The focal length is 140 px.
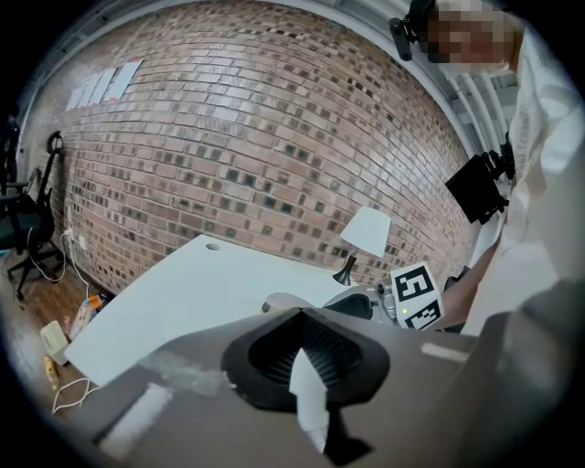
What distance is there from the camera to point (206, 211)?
52.1cm

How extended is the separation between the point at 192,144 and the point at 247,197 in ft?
1.087

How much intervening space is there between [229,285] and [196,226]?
14.18 inches

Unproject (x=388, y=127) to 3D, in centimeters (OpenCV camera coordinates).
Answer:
(50.9, -59.2, 55.0)

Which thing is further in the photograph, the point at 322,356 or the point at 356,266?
the point at 356,266

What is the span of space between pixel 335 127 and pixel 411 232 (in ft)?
2.647

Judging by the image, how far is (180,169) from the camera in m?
0.445

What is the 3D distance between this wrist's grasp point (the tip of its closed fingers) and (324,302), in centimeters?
37.3

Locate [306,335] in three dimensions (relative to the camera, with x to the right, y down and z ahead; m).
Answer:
(0.009, 0.076, 0.092)

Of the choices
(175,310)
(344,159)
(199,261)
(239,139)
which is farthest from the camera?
(344,159)

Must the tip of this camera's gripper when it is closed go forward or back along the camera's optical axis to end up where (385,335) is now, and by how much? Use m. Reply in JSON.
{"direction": "back", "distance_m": 0.052}

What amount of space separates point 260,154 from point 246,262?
0.432 metres

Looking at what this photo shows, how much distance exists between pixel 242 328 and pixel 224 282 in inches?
12.69

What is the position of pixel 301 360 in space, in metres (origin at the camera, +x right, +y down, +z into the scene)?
(0.012, 0.238, 0.209)

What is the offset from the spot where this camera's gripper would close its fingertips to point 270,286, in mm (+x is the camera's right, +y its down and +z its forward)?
(-84, 104, 299)

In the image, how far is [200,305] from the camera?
0.787 feet

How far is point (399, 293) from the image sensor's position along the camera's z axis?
6.15 inches

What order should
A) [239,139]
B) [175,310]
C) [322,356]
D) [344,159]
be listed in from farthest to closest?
[344,159] → [239,139] → [175,310] → [322,356]

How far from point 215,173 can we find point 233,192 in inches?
4.36

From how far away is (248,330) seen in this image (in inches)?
2.64

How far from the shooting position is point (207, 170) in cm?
47.5

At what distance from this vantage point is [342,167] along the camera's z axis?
1.889ft

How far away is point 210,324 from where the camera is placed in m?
0.214

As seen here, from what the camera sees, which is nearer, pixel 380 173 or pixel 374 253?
pixel 374 253

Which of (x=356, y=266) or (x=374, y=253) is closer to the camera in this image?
(x=374, y=253)

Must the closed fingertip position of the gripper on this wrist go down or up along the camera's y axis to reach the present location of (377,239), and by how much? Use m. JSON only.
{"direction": "up", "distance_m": 0.041}

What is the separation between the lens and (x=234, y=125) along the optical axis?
0.443 metres
